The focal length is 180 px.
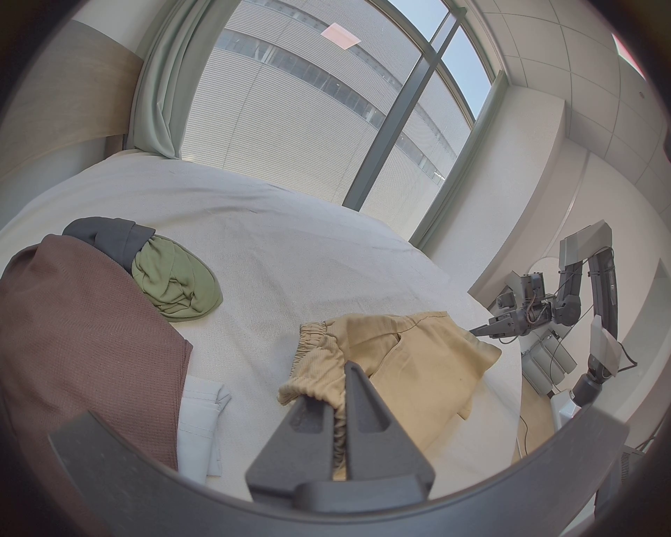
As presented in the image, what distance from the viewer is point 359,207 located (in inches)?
57.84

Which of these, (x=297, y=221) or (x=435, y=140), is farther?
(x=435, y=140)

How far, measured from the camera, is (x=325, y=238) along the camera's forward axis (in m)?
0.580

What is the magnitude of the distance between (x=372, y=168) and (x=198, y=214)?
1333mm

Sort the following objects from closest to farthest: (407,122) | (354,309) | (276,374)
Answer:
(276,374) < (354,309) < (407,122)

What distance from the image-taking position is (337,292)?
1.189ft

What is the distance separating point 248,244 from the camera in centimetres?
35.3

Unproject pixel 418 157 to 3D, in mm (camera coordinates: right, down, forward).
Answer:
(797, -1058, 1452)

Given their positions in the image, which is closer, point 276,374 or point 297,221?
point 276,374

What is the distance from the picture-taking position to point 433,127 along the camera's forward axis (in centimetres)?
130.2

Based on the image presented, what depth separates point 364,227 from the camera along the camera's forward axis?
1035mm

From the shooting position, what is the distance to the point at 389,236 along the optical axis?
3.810 ft

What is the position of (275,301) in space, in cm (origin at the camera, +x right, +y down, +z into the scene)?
(-9.2, 4.9, 26.9)

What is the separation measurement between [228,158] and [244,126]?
0.211 m

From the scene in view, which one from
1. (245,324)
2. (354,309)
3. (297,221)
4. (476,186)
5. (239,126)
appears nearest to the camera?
(245,324)

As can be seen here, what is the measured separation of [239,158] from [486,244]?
2.278 metres

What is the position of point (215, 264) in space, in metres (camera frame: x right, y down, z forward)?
(-0.198, -0.008, 0.266)

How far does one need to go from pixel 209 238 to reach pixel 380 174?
57.42 inches

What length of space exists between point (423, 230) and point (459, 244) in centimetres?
44.1

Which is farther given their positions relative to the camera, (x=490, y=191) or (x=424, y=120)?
(x=490, y=191)

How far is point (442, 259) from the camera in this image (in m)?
1.876

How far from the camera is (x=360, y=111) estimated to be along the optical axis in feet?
3.526

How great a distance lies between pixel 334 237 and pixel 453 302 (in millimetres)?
550
